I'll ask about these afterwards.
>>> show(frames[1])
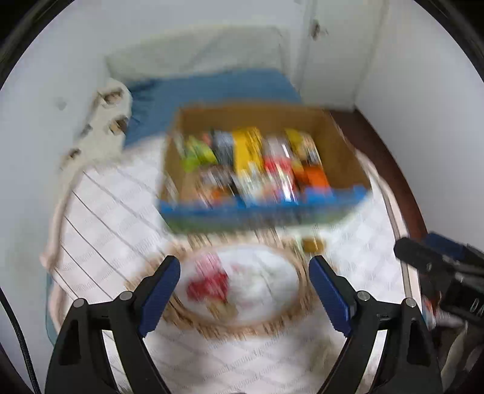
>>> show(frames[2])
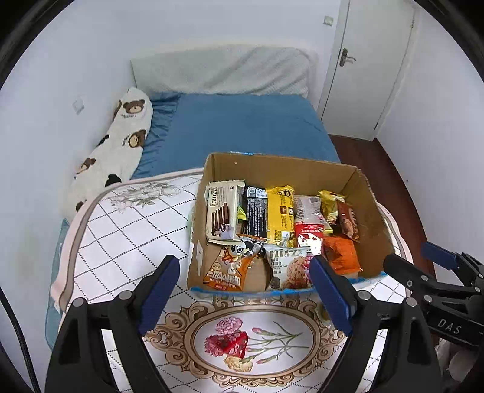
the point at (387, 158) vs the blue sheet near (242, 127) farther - the point at (387, 158)
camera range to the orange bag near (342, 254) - 0.293 m
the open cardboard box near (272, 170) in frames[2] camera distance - 0.364 m
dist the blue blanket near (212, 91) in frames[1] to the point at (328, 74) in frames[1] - 1.244 m
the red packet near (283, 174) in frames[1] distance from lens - 0.339 m
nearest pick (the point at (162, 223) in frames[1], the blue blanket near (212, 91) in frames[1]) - the point at (162, 223) in frames[1]
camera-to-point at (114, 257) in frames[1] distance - 0.272 m
